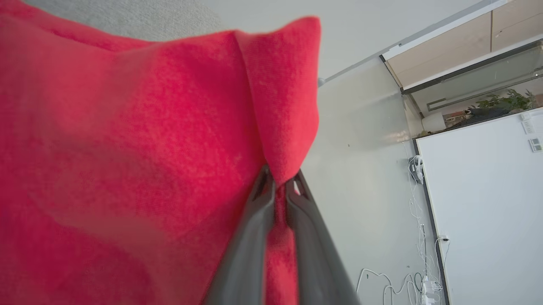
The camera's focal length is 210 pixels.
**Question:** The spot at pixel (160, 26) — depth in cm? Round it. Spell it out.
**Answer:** twenty centimetres

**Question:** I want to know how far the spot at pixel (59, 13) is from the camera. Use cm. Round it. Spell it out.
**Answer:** fourteen centimetres

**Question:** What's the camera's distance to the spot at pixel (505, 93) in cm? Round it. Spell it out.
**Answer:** three hundred seventeen centimetres

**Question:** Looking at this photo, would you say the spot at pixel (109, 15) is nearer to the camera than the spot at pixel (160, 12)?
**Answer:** yes

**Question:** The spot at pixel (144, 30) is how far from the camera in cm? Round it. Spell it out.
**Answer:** nineteen centimetres

